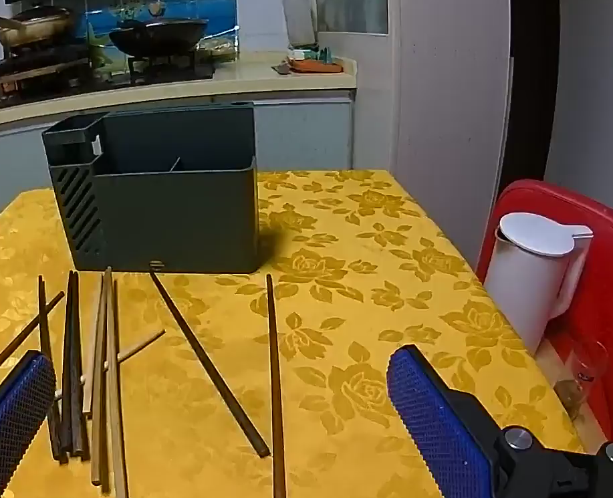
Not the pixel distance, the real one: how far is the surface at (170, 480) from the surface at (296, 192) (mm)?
456

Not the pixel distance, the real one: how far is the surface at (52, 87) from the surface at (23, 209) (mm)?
743

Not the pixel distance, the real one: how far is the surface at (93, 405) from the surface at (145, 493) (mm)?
82

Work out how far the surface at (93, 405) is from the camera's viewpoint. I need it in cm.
25.2

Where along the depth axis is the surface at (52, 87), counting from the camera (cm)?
104.0

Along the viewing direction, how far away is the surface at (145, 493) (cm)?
20.6

